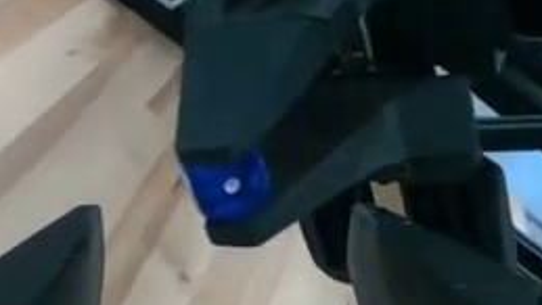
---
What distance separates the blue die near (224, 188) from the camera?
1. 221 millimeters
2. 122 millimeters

2

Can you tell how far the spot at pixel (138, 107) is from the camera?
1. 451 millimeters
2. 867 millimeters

1

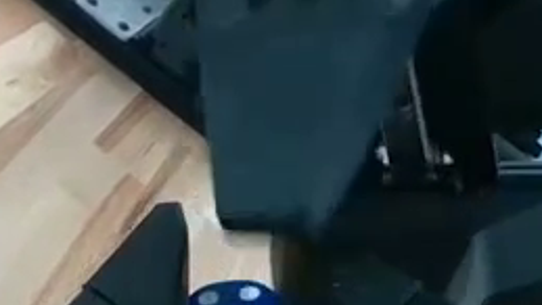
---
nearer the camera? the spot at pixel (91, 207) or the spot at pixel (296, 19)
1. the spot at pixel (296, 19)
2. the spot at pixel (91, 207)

1

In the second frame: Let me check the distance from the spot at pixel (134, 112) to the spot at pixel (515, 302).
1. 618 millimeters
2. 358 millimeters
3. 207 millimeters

2

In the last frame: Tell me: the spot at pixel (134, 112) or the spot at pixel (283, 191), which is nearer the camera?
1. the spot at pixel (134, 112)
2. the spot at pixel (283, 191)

2

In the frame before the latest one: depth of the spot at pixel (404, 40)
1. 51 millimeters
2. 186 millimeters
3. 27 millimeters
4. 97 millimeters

2

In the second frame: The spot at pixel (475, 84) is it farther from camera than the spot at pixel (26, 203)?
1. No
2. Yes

1

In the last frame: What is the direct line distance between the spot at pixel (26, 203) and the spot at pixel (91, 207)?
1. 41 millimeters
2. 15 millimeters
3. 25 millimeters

1

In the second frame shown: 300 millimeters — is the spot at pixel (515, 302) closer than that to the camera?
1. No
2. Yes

2

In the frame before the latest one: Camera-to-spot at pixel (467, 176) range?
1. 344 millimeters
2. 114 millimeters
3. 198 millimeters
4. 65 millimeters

3

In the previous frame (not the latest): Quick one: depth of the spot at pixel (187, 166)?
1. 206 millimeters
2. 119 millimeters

2

